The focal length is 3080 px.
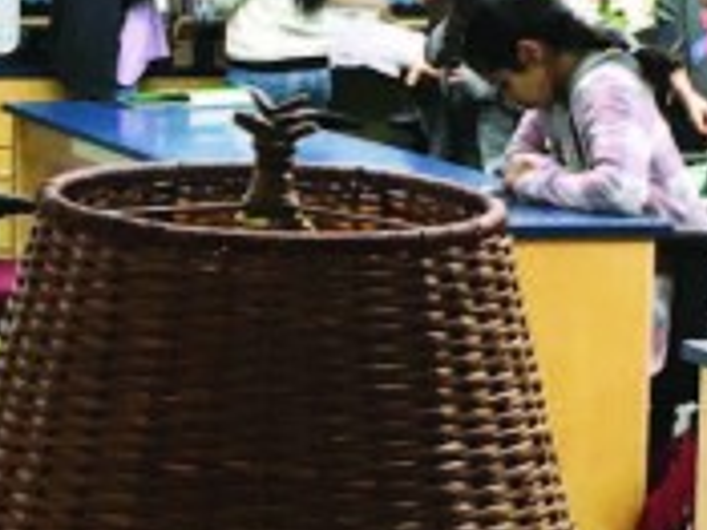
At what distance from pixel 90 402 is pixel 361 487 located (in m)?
0.12

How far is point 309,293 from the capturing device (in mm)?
1235

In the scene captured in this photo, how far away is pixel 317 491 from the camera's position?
124 cm

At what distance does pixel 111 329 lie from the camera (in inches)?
49.6

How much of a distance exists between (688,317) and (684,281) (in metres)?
0.07

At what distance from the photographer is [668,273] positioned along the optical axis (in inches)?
199

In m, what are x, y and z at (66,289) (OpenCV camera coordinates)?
(-0.12, 0.01, 1.29)

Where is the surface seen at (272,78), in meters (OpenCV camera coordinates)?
(-0.21, -0.47, 7.87)

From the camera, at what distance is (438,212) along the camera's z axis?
1.36m

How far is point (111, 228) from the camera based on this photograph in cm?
126

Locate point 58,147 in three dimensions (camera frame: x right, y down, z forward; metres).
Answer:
(-0.71, -0.28, 7.38)

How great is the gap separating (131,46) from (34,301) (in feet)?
22.3

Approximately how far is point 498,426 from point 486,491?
3cm

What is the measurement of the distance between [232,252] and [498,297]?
131 mm

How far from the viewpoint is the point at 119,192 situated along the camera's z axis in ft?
4.52

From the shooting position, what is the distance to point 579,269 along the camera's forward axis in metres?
4.88

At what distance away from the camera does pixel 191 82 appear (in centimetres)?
842
